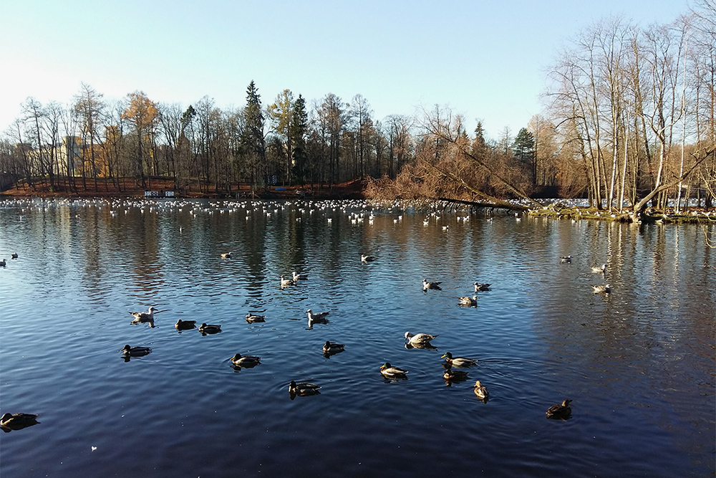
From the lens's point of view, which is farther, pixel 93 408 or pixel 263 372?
pixel 263 372

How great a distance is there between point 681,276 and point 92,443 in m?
24.2

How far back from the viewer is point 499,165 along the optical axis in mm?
63156

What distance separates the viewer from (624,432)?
877 cm

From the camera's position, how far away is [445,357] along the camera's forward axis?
12.1 meters

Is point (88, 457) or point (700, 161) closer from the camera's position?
point (88, 457)

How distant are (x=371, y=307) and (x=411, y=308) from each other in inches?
56.5

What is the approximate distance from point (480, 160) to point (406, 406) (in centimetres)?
5124

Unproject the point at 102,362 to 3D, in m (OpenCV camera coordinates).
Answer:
(-6.57, 3.16, 12.18)

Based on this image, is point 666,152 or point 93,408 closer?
point 93,408

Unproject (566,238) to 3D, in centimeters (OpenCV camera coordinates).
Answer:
(1594, -5, 3625)

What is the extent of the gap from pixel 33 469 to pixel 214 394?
342 centimetres

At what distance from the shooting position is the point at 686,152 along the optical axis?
4647 centimetres

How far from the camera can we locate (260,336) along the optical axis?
14.1m

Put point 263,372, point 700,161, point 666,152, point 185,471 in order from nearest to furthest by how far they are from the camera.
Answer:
point 185,471 < point 263,372 < point 700,161 < point 666,152

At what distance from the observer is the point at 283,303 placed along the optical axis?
18.0 metres

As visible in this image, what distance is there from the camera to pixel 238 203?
73125 millimetres

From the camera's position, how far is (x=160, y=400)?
10070 millimetres

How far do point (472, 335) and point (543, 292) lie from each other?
6.89 metres

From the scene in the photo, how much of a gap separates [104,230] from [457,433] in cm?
3875

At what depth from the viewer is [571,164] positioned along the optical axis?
68875 millimetres

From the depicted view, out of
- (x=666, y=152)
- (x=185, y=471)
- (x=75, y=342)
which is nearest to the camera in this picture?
(x=185, y=471)

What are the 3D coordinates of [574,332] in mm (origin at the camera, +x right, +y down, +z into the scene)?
(6629, 2871, 14531)
